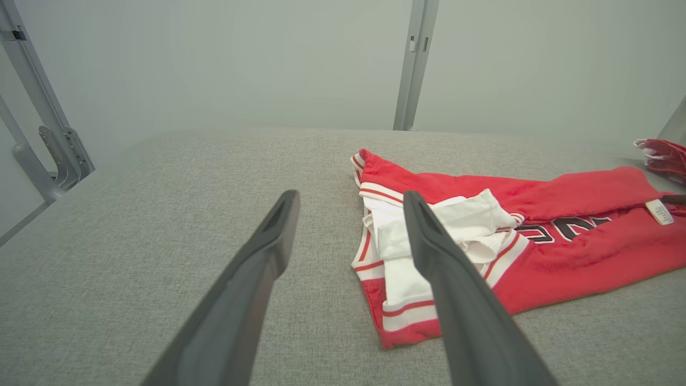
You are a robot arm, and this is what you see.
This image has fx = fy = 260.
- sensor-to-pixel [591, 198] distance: 29.1 centimeters
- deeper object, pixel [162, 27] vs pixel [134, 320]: pixel [162, 27]
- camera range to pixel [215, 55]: 68.8 centimeters
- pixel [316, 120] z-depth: 80.5 centimeters
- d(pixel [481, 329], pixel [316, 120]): 79.1 centimeters
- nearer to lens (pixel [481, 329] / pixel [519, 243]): pixel [481, 329]
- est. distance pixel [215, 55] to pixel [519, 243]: 78.9 centimeters
